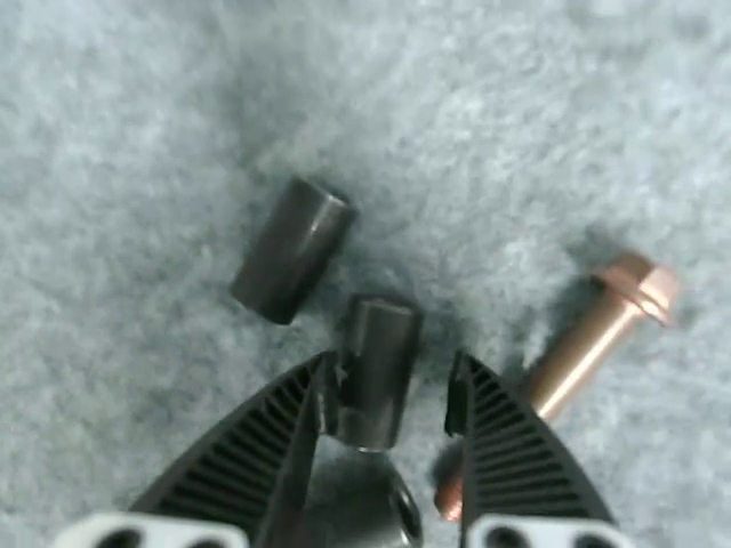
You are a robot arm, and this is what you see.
A grasp on the dark grey cylindrical metal sleeve at pixel 308,223 requires a jaw opening of about 18 millimeters.
Measured from the camera, the dark grey cylindrical metal sleeve at pixel 308,223 is 120 millimeters away.
The estimated distance from the black-sleeved copper bolt at pixel 641,290 to the dark grey cylindrical metal sleeve at pixel 308,223 is 73 millimeters.
